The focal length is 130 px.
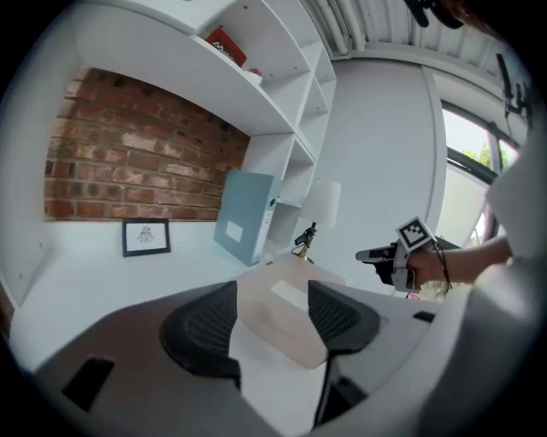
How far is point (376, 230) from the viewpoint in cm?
73.8

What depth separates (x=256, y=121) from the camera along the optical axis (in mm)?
403

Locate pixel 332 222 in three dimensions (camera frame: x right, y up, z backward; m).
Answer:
(0.229, -0.016, -0.465)

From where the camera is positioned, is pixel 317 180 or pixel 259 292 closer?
pixel 259 292

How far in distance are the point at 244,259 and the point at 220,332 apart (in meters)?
0.393

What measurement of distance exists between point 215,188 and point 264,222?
33.1 cm

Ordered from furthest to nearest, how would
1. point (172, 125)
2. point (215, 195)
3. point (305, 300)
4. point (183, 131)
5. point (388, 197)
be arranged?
point (388, 197)
point (215, 195)
point (183, 131)
point (172, 125)
point (305, 300)

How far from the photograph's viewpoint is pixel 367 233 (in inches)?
30.27

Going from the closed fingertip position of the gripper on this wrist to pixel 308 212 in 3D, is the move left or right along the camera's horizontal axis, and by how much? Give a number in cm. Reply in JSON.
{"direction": "right", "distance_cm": 12.7}

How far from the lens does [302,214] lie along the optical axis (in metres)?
0.501

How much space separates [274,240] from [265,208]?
0.411 m

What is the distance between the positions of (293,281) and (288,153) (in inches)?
16.50

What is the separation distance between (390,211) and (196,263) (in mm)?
1093

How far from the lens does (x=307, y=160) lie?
0.617 metres

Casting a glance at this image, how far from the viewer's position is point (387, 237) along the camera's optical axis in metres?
0.696

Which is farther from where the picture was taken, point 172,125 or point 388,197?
point 388,197

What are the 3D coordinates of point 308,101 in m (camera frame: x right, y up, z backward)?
(0.199, 0.639, -0.556)

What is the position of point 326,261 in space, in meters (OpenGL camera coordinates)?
(0.411, -0.331, -0.913)

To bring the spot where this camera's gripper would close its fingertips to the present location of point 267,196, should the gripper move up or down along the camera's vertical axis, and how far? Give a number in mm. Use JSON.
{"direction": "up", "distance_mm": 120}

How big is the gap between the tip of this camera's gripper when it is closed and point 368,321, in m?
0.080

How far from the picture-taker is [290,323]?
0.638 ft

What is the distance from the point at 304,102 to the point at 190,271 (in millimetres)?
709

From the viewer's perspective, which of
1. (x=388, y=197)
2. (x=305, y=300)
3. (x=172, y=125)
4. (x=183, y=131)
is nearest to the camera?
(x=305, y=300)

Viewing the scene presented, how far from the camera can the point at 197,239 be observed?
49.5 cm

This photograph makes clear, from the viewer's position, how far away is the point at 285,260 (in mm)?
476

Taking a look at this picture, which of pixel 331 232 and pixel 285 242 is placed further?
pixel 331 232

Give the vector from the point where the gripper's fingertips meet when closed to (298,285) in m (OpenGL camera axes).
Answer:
(0.063, -0.131, -0.216)
